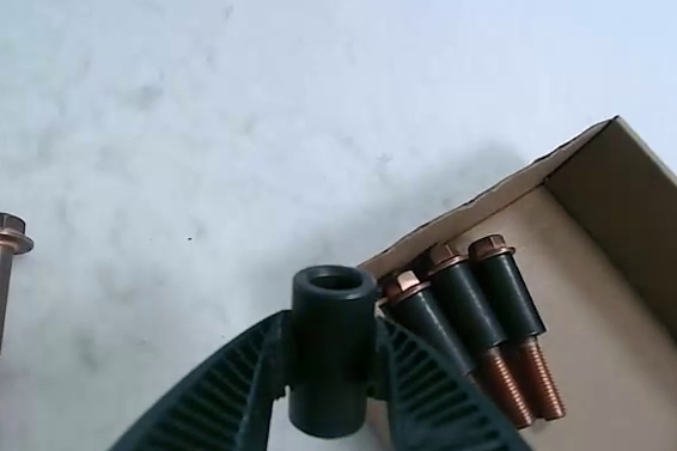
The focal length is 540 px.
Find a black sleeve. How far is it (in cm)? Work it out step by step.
Location: (330, 360)
Endpoints: (329, 438), (335, 266)
Apparent size = √((335 - 329)² + (438 - 266)²) = 172 px
Actual size ≈ 4.1 cm
Distance from the camera = focal length · actual size / apparent size = 540 · 4.1 / 172 = 12.9 cm
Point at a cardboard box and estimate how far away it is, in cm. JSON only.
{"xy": [644, 235], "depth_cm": 23.8}
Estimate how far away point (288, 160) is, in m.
0.238
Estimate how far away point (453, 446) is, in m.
0.087
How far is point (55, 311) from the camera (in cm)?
18.9
